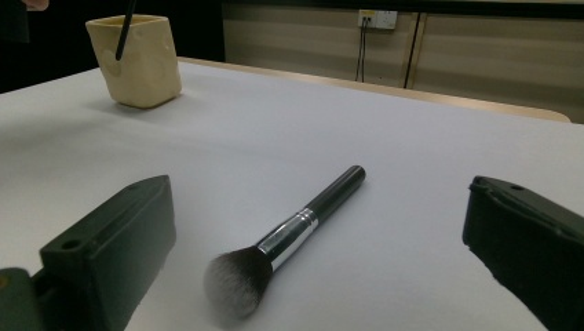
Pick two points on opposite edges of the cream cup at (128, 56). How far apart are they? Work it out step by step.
Actual size: about 10.3 cm
Edges: (99, 67), (173, 42)
Size in pixels = sqrt((173 - 99)^2 + (67 - 42)^2) = 78 px
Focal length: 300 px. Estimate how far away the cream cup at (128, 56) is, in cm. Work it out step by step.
Depth = focal length * actual size / size in pixels = 300 * 10.3 / 78 = 39.6 cm
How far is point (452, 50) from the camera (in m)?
1.32
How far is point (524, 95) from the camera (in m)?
1.30
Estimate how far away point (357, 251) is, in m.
0.21
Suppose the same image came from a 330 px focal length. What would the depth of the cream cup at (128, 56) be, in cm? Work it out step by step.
Depth = focal length * actual size / size in pixels = 330 * 10.3 / 78 = 43.6 cm
